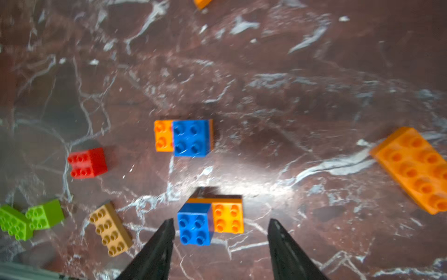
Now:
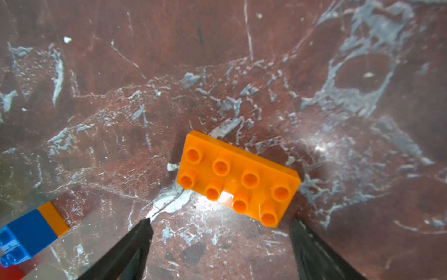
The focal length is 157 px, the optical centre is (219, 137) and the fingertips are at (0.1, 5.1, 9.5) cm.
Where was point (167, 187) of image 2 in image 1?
[345, 155]
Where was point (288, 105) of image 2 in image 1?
out of view
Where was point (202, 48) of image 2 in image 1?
out of view
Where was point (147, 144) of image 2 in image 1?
[354, 118]
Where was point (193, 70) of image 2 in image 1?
[431, 90]
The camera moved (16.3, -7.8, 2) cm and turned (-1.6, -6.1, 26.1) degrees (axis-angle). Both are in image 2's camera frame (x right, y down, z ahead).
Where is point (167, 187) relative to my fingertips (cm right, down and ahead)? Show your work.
Match in image 1: (345, 155)
Lens distortion: small
Corrected for the turn = (345, 155) rotated by (1.6, 6.1, -26.1) degrees = (368, 85)
Parallax in x = 368 - 167 = 201 px
Pixels from centre = 368 - 219 = 149 px
Depth = (focal length * move right - pixels from centre * move ahead) / parallax = (157 * 16.3 - 149 * 2) / 201 = (2559.1 - 298) / 201 = 2261.1 / 201 = 11.2 cm
Right of the camera ≈ -3.8 cm
Down from the camera ≈ 3.3 cm
From the fingertips = (right, down, depth) - fingertips = (-3.8, 3.3, 11.2) - (0.1, 5.1, 9.5) = (-3.9, -1.8, 1.7) cm
Would the fingertips close on that exact spot? no
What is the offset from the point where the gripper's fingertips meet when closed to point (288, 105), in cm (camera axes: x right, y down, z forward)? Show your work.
Match in image 1: out of view, so can't triangulate
Depth ≈ 8.0 cm
Right of the camera = (x - centre x) * depth / focal length = (288 - 219) * 8.0 / 157 = 3.5 cm
Down from the camera = (y - centre y) * depth / focal length = (105 - 137) * 8.0 / 157 = -1.6 cm
From the fingertips = (right, down, depth) - fingertips = (3.5, -1.6, 8.0) - (0.1, 5.1, 9.5) = (3.4, -6.7, -1.5) cm
Would the fingertips close on that exact spot? no
